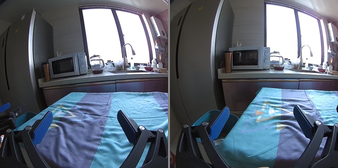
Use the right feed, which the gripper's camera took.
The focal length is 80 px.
Taking depth into account, the teal bin @ column 206, row 116 and the tiny pale crumb @ column 267, row 128 are 0.305 meters apart.
Between the spot at column 291, row 132 and the counter @ column 286, row 75, the one lying at greater depth is the counter @ column 286, row 75.
Between the tiny pale crumb @ column 267, row 128 and the teal bin @ column 206, row 116, the one that comes first in depth is the tiny pale crumb.
Relative to the camera, the spot at column 307, row 101 sits at a depth of 0.328 meters.
